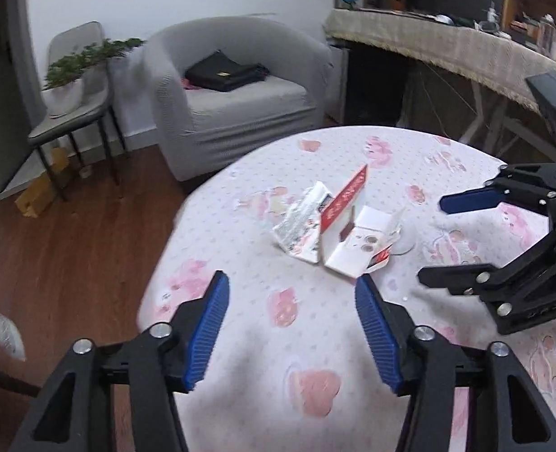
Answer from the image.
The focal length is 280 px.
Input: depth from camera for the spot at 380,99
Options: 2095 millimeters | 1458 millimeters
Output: 1458 millimeters
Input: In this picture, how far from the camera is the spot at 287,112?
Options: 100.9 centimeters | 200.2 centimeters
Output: 100.9 centimeters
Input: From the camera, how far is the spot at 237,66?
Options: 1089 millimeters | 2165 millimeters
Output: 1089 millimeters
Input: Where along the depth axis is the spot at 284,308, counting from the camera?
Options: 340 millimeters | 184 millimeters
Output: 184 millimeters
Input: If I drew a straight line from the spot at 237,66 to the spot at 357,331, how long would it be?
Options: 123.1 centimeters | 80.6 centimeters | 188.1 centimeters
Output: 123.1 centimeters
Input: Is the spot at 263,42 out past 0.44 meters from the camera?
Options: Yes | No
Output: Yes
